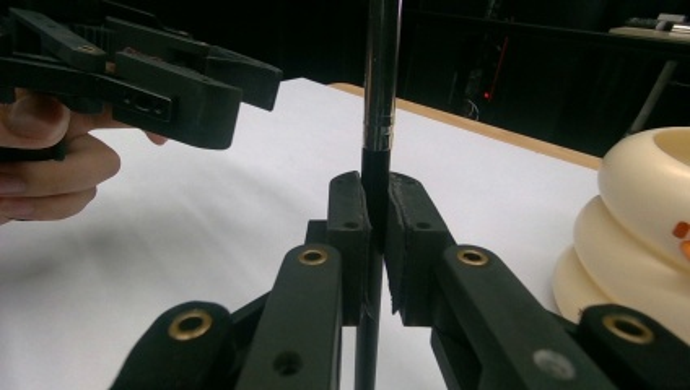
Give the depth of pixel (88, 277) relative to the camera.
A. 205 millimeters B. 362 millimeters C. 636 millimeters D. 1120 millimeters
A.
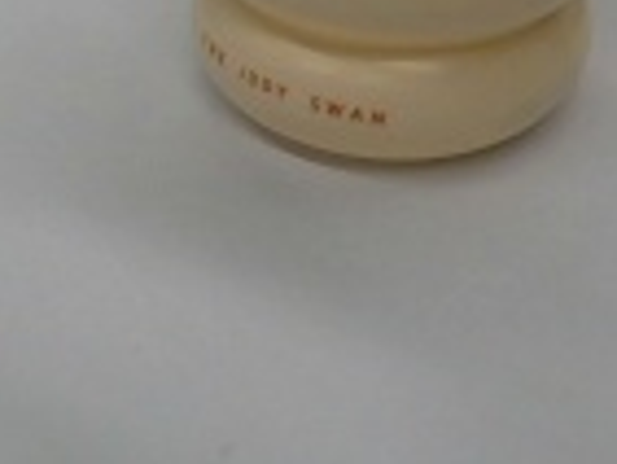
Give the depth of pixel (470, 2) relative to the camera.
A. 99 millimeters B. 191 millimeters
B.
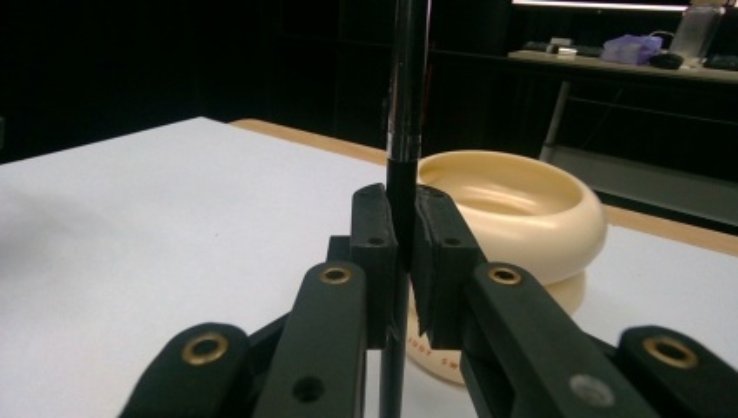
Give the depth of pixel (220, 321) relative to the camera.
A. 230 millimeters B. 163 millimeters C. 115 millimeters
A.
